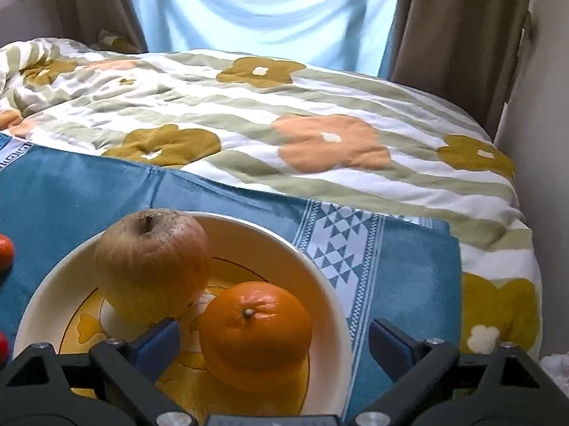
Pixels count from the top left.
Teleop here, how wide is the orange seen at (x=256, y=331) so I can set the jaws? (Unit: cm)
5.8 cm
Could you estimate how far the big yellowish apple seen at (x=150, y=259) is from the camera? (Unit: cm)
17.5 cm
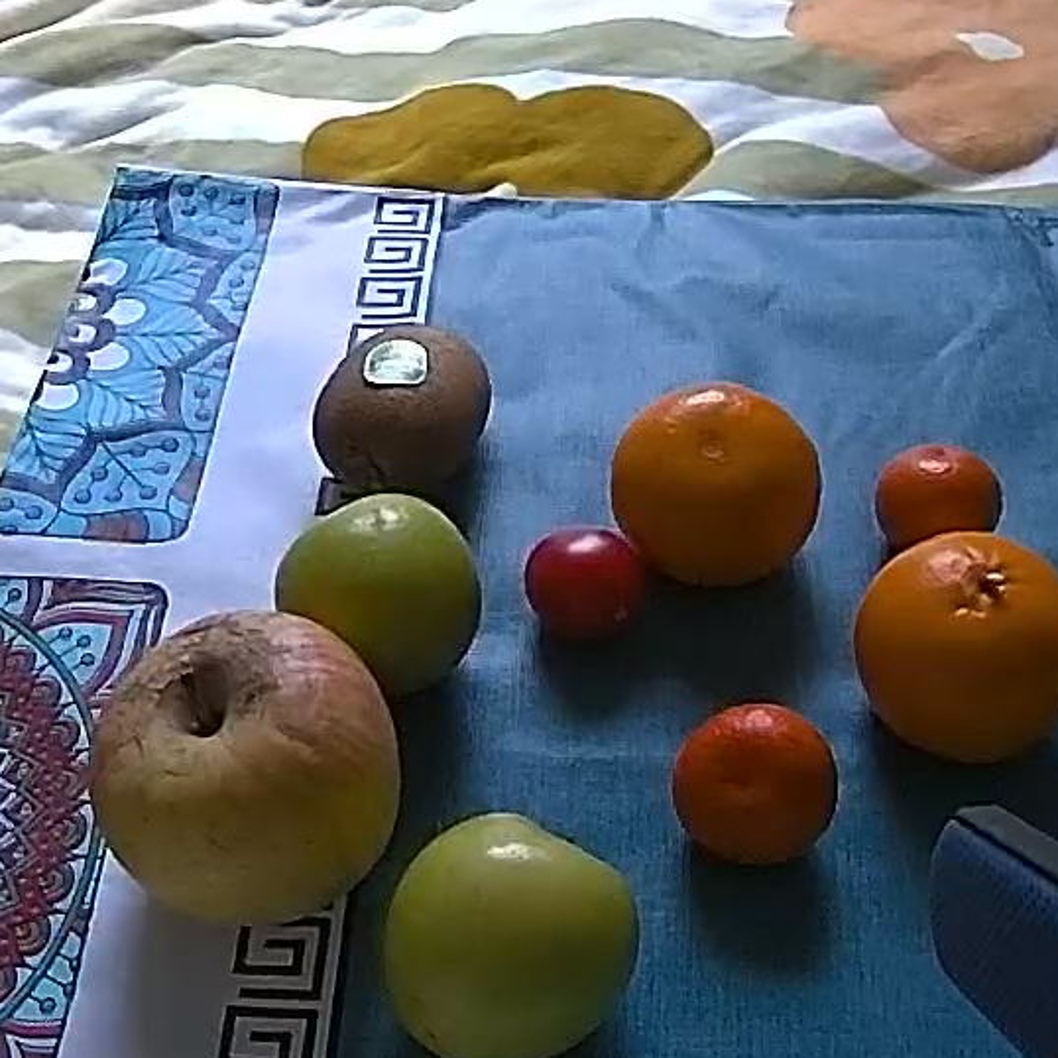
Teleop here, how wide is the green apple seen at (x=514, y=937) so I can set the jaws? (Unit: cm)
5.4 cm
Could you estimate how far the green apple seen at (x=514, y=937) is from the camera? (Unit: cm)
29.7 cm
